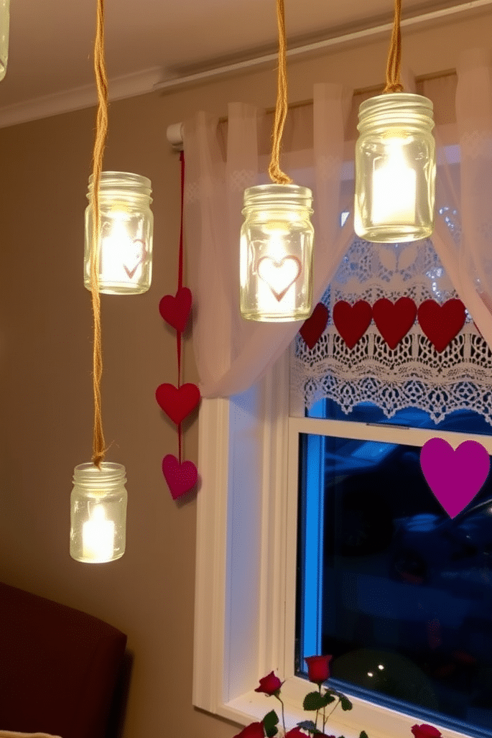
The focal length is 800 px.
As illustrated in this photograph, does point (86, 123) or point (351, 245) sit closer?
point (351, 245)

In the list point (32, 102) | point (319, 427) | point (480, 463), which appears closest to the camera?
point (480, 463)

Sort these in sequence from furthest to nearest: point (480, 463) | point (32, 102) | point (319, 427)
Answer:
point (32, 102) → point (319, 427) → point (480, 463)

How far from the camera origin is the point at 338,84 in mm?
1781

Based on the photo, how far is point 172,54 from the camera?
209 cm

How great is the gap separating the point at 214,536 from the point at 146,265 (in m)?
1.08

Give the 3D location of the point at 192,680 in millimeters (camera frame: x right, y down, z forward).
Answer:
(-143, 837, 2117)

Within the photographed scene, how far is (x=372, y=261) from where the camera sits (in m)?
1.84

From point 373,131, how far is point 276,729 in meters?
1.36

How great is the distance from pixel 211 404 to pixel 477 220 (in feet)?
2.80

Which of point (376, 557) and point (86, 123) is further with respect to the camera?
point (86, 123)

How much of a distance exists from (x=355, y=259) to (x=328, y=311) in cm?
16

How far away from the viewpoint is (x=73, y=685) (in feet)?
6.95

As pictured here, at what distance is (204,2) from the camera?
1763mm

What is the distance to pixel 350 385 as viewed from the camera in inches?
76.9

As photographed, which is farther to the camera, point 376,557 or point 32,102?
point 32,102

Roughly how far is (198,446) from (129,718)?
2.78 ft

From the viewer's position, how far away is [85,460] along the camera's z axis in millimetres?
2429

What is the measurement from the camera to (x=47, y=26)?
195 cm

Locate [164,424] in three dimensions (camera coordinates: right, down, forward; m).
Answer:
(-0.22, 0.15, 2.21)

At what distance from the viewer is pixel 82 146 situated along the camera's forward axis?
2460mm

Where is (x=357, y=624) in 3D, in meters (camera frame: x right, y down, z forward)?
(0.30, 0.69, 2.11)

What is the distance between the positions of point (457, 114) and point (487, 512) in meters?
0.89
